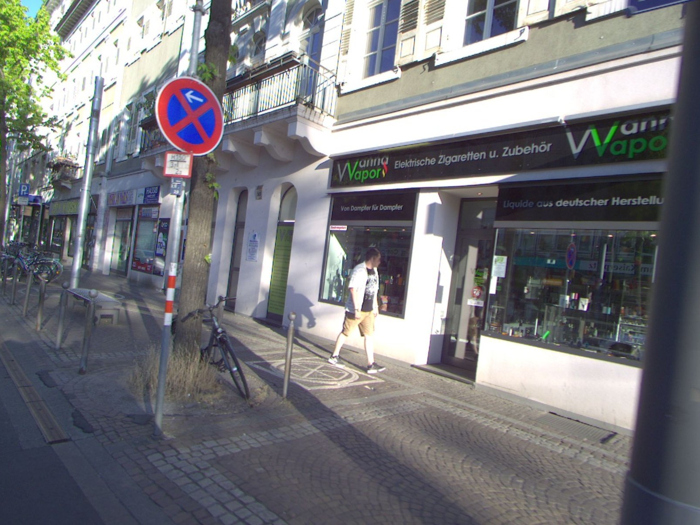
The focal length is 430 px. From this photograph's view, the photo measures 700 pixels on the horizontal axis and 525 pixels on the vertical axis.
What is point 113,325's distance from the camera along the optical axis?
7901 mm

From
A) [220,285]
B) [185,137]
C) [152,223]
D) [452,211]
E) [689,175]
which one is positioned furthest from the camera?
[152,223]

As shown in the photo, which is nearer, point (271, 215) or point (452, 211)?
point (452, 211)

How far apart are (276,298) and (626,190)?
24.6 ft

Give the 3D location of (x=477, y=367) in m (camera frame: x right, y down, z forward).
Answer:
(2.12, 1.69, 7.32)

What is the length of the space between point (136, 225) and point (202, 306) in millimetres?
14244

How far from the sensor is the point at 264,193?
10843 millimetres

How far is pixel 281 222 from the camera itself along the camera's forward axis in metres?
10.9

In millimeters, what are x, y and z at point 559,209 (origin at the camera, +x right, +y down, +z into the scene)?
(2844, -694, 6033)

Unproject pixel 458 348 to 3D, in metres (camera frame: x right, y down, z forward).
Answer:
(2.03, 1.56, 8.19)

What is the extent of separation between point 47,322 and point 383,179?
674cm

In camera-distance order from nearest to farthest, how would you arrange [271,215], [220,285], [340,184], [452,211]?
[452,211]
[340,184]
[271,215]
[220,285]

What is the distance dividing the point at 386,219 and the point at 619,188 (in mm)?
3624

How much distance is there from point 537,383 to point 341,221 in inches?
183

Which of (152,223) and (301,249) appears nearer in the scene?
(301,249)

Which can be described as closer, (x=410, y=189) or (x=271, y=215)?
(x=410, y=189)

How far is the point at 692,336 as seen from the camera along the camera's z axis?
1680 mm

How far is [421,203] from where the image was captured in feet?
24.7

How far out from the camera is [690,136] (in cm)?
179

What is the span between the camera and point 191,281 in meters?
3.90

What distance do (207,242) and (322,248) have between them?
15.0 ft

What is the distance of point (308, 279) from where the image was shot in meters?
9.44

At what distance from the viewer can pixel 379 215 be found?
322 inches
